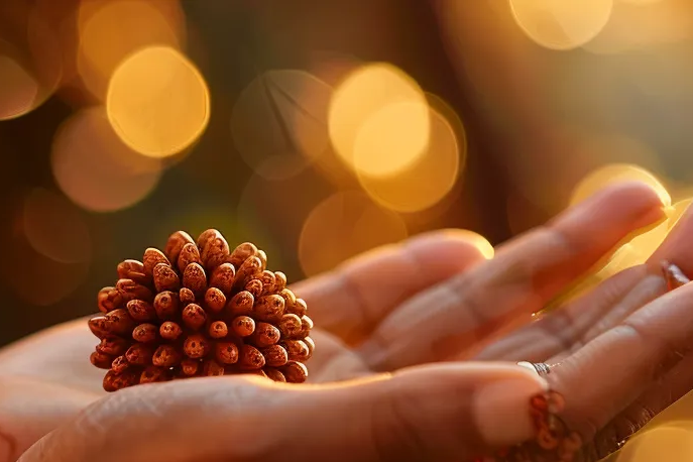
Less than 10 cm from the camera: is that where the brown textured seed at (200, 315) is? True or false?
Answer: False.
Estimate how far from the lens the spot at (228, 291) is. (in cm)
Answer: Approx. 27.0 cm.
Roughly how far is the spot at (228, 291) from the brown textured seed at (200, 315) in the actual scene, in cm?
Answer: Approx. 0.9 cm.
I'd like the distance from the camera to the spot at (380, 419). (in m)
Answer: Approx. 0.204 m.
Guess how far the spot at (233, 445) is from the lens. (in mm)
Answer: Approx. 208 mm.
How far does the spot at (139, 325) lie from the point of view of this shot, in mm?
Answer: Approx. 269 mm.
